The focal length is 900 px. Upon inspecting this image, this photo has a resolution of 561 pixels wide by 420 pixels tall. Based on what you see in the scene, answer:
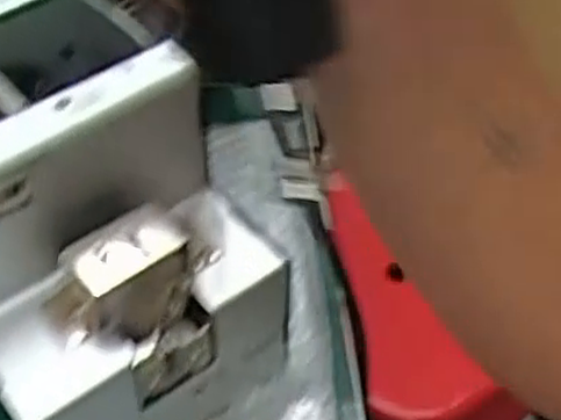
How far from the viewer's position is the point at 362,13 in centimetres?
20.8

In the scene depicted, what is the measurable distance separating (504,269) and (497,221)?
26mm

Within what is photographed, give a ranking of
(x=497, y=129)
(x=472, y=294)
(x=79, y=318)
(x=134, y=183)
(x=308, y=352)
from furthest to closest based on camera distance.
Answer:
(x=308, y=352) → (x=134, y=183) → (x=79, y=318) → (x=472, y=294) → (x=497, y=129)

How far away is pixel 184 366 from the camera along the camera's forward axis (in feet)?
1.173

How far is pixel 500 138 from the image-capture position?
0.814 feet

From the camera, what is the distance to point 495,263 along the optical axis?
0.951 feet

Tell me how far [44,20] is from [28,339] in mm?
138

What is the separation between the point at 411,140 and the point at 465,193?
2.9 cm

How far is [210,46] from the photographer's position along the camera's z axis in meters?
0.211

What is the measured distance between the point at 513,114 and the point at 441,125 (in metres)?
0.021

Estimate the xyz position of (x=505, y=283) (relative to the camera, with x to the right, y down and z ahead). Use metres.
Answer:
(0.073, 0.024, 0.298)

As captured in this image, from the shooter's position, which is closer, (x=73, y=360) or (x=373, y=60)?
(x=373, y=60)

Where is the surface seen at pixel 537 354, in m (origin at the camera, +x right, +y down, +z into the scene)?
(0.090, 0.051, 0.327)

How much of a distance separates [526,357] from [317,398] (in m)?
0.112

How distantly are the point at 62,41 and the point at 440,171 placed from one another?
0.207m

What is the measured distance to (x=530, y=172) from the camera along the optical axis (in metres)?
0.261

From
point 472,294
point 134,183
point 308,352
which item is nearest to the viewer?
point 472,294

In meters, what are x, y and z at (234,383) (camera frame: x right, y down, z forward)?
(-0.021, 0.078, 0.407)

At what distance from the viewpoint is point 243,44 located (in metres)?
0.208

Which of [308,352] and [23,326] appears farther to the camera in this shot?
[308,352]

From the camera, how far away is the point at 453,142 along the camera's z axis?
0.243 meters

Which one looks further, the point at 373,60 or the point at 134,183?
the point at 134,183

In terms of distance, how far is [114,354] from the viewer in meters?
0.333
